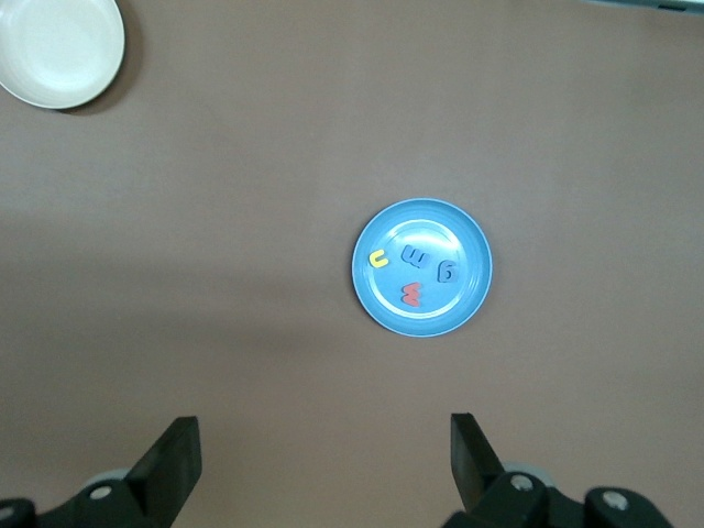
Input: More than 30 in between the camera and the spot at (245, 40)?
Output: no
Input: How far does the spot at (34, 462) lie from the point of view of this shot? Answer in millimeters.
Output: Looks like 655 mm.
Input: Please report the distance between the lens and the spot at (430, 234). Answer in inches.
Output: That's 24.2 in.
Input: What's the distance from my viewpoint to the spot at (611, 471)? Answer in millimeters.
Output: The depth is 644 mm.
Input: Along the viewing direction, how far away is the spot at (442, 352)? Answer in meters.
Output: Depth: 0.632 m.
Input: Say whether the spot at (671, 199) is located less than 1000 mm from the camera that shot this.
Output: yes
